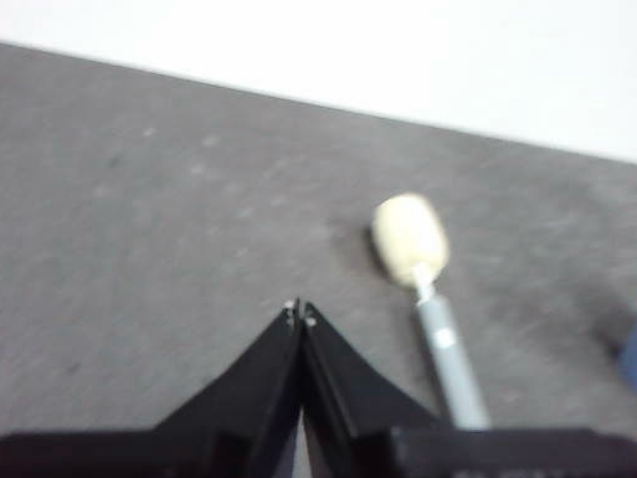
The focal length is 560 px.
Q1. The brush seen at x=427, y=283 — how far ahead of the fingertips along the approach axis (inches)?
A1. 10.5

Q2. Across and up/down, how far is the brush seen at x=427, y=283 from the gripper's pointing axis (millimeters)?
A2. right 97, down 132

